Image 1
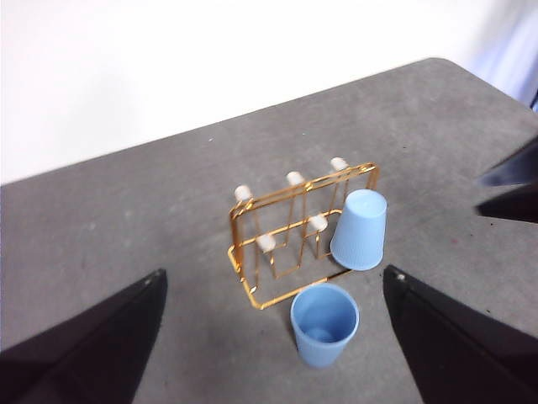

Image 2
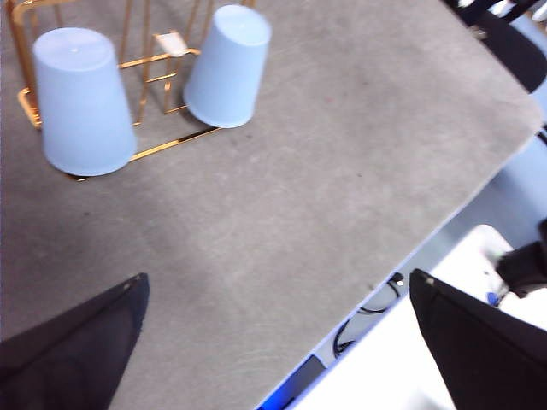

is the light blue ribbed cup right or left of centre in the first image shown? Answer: right
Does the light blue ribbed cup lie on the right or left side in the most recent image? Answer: left
